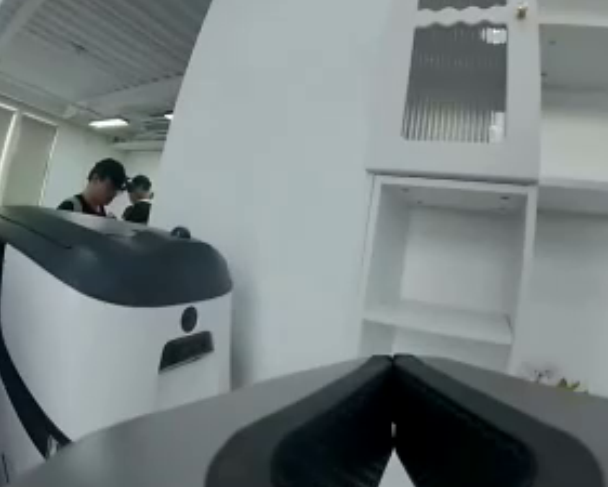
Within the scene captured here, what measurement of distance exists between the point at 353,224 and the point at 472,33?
530 mm

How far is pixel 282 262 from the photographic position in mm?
958

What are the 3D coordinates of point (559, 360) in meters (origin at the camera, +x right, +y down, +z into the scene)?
(0.530, 0.275, 0.556)

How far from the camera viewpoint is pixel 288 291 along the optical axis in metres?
0.940

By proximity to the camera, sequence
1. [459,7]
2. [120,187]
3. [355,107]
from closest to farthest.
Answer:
[459,7] → [355,107] → [120,187]

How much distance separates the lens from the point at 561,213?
0.569m

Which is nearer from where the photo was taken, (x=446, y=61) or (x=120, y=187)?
(x=446, y=61)

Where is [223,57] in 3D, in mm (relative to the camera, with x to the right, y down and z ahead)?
(-348, -722, 1203)

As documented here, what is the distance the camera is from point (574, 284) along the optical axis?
0.548 meters

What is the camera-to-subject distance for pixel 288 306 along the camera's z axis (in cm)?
93.7

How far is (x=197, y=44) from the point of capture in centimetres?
132.2

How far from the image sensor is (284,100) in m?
1.003

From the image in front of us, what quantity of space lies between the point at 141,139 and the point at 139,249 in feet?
16.691

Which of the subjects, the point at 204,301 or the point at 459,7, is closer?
the point at 459,7

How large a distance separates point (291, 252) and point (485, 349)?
0.568 m

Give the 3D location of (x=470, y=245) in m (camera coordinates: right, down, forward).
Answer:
(0.374, 0.012, 0.677)

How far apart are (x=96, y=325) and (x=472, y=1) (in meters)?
0.883

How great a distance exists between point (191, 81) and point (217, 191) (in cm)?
55.8

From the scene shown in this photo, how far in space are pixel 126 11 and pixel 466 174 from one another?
2.896m

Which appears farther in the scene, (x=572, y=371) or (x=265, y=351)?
(x=265, y=351)

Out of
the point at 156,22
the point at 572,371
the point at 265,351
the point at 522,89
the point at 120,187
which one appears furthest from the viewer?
the point at 156,22

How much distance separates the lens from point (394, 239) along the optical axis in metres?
0.671

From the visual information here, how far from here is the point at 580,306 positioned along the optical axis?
0.538 metres
